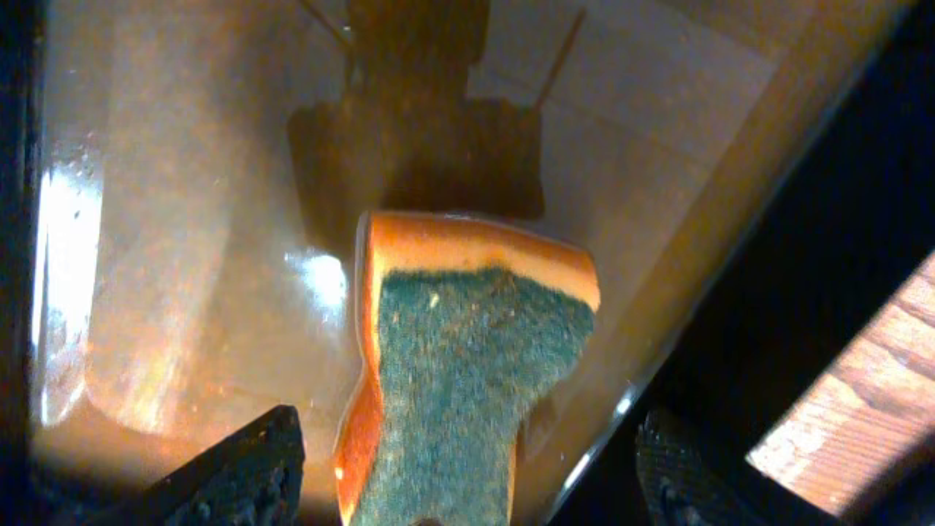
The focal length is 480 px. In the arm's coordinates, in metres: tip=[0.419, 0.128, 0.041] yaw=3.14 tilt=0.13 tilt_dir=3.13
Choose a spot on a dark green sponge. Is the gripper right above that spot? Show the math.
Dark green sponge: pixel (485, 333)
Spot straight below the gripper: (458, 382)
Error right in the picture ≈ 0.006 m
Error up in the picture ≈ 0.013 m
Picture right, in the arm's axes = (cos(yaw), sin(yaw)) = (cos(3.14), sin(3.14)) = (-1.000, 0.002)
Picture up, in the arm's axes = (-sin(yaw), cos(yaw)) = (-0.002, -1.000)
Move = error right × picture right + error up × picture up = 0.006 × (-1.000, 0.002) + 0.013 × (-0.002, -1.000) = (-0.006, -0.013) m
Goal = tip + move = (0.419, 0.128) + (-0.006, -0.013) = (0.413, 0.115) m
Distance to move = √((-0.006)² + (-0.013)²) = 0.014 m
Lined up (within 0.02 m)? 0.014 < 0.02, so yes
